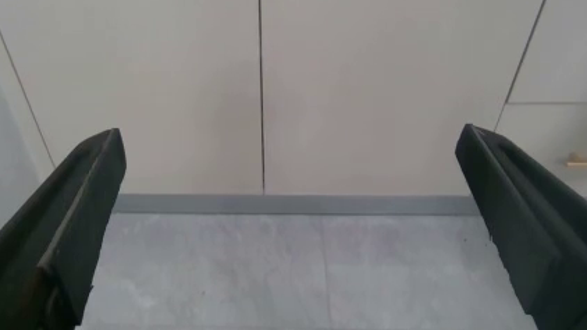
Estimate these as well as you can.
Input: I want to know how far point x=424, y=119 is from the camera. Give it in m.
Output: 0.826 m
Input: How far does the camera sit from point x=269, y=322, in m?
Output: 0.848 m
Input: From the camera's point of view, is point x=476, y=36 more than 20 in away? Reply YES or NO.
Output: YES
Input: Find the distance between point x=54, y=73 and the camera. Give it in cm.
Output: 73.8 cm
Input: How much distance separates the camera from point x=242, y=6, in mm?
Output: 676 mm
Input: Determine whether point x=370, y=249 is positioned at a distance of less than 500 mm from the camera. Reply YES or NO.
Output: NO
